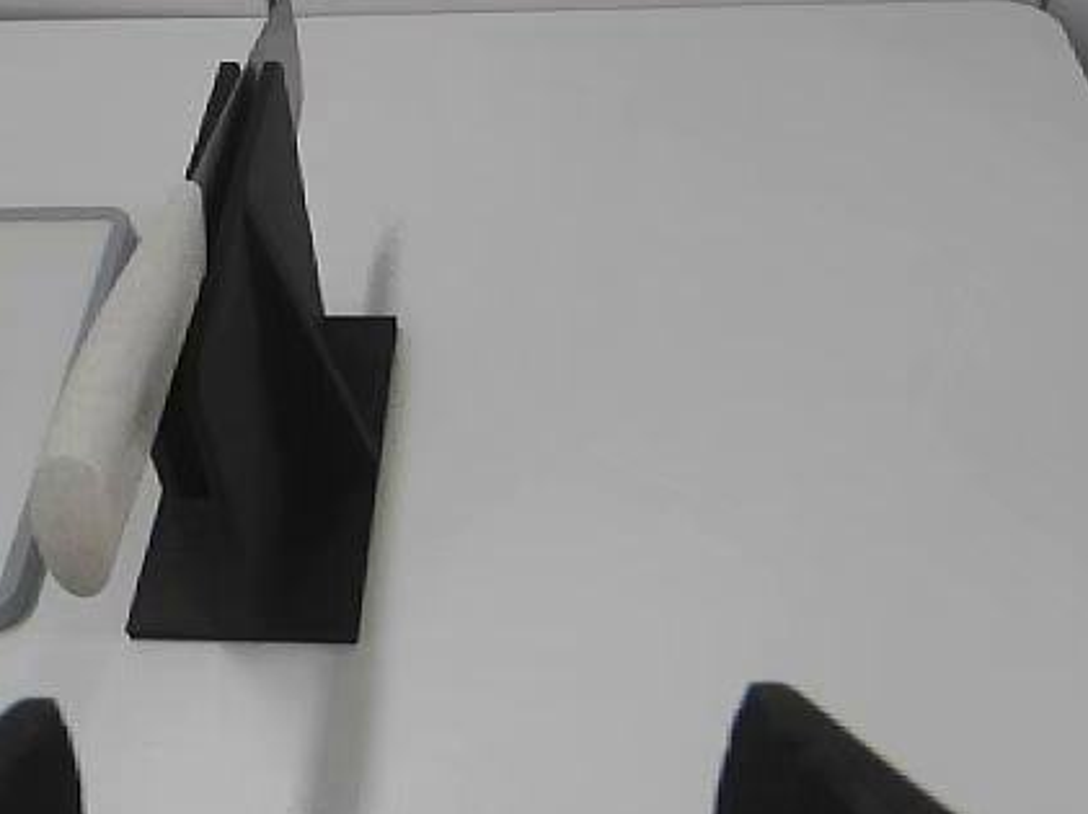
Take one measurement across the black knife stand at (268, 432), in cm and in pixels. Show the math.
Actual size ≈ 17.1 cm
Edge pixels: (241, 640), (302, 176)
Size in the image = √((302 − 241)² + (640 − 176)²) = 468 px
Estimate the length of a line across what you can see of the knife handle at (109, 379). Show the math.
Actual size ≈ 2.3 cm
Edge pixels: (73, 368), (164, 397)
Size in the image = √((164 − 73)² + (397 − 368)²) = 96 px
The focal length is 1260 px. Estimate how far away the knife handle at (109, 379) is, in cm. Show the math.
Depth = focal length × actual size / size in the image = 1260 × 2.3 / 96 = 30.2 cm
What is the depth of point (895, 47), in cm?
61.1
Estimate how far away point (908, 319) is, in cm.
49.8
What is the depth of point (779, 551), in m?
0.432
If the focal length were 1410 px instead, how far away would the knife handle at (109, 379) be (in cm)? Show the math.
Depth = focal length × actual size / size in the image = 1410 × 2.3 / 96 = 33.8 cm
